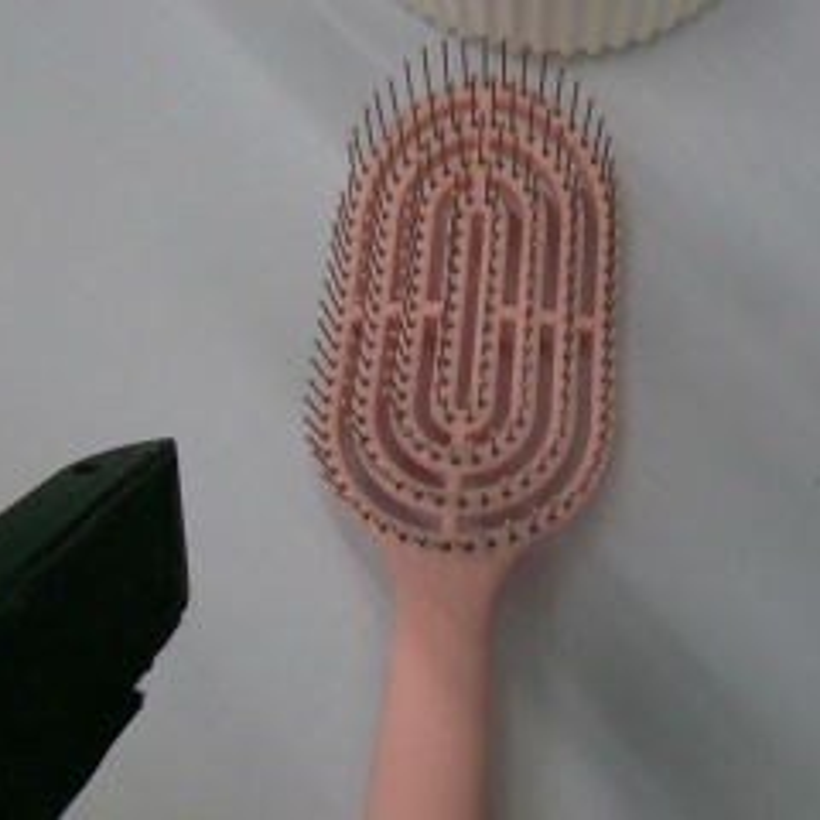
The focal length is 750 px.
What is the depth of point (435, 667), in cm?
14.9
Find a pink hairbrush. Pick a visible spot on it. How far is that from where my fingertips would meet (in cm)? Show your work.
Where the fingertips would meet: pixel (522, 453), depth ≈ 11.2 cm
Pink hairbrush: pixel (462, 384), depth ≈ 17.5 cm
Forward = object depth - fingertip depth = 17.5 - 11.2 = 6.3 cm
Right of the fingertips ≈ -0.9 cm
Down from the fingertips ≈ -1.2 cm
Total distance = √(forward² + right² + down²) = √(6.3² + (-0.9)² + (-1.2)²) = 6.5 cm
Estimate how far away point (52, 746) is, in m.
0.063
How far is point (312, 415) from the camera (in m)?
0.188
